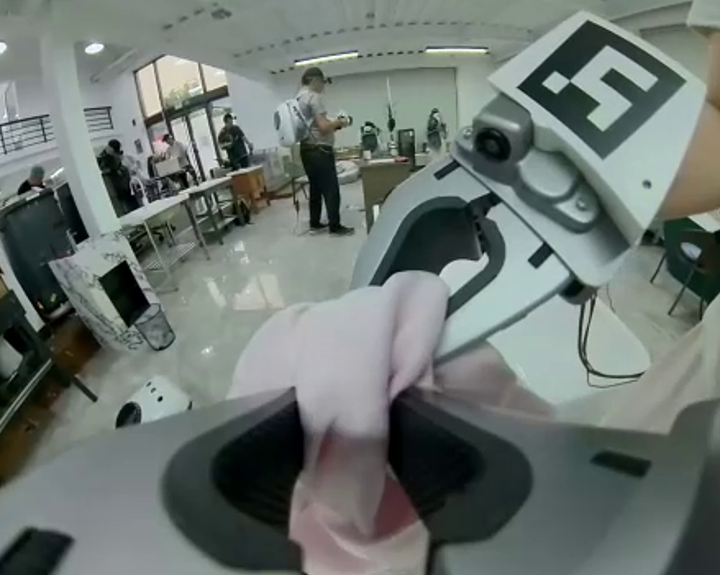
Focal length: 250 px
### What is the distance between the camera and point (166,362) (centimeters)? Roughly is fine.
~134 cm.

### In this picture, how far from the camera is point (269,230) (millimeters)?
~3286 mm.

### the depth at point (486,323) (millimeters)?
~106 mm.

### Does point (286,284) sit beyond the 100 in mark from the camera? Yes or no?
No.

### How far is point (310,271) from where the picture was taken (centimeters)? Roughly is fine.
~222 cm.

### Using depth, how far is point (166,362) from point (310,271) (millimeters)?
~1375 mm.

